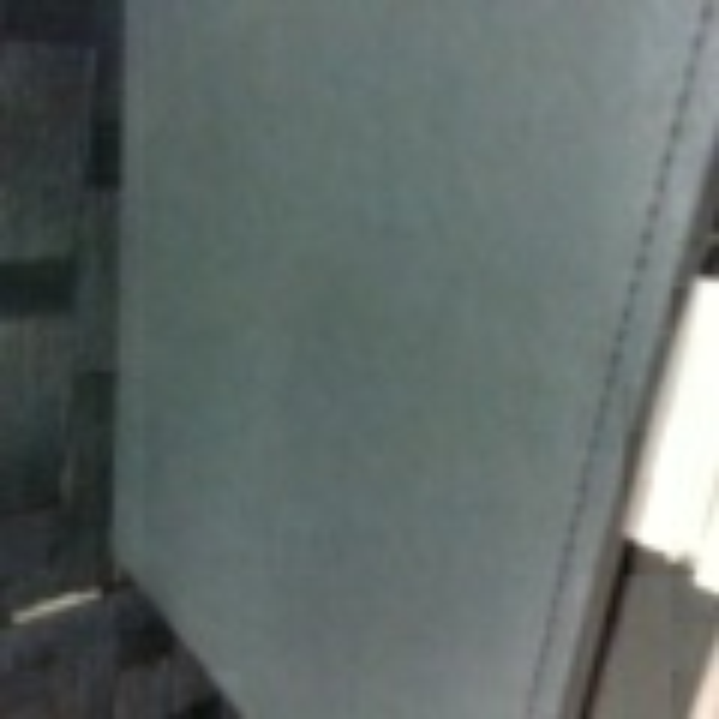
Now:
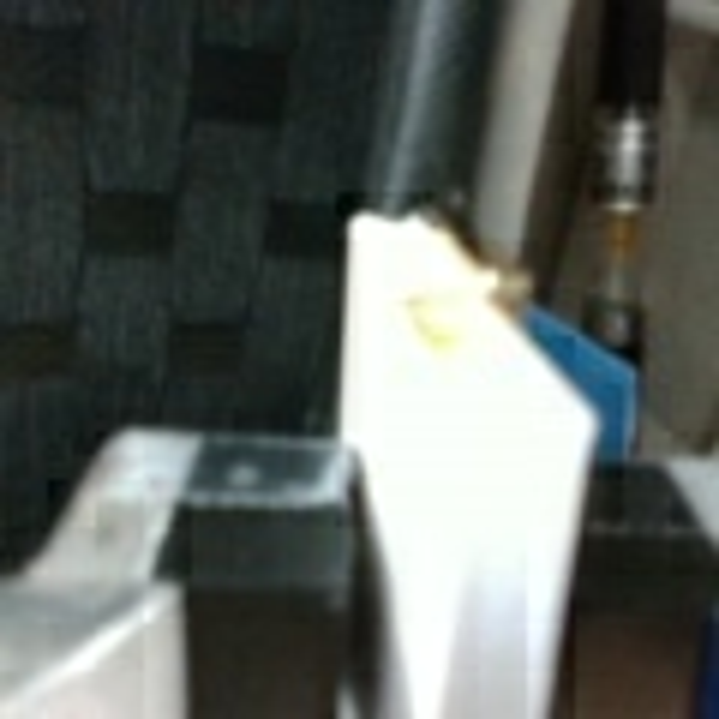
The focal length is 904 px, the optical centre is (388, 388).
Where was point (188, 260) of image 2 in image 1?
out of view
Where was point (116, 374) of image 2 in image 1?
out of view
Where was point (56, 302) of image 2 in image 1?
out of view
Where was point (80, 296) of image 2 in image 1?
out of view
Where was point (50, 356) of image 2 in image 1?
out of view
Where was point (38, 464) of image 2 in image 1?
out of view
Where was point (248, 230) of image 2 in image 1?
out of view
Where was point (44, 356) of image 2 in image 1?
out of view
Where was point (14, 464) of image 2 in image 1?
out of view
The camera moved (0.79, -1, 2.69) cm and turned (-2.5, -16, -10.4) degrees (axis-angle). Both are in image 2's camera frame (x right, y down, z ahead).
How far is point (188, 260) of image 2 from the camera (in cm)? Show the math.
Match in image 1: out of view, so can't triangulate
Depth by eye: about 38.6 cm
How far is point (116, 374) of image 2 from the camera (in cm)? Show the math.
Match in image 1: out of view, so can't triangulate
Depth by eye: about 41.1 cm
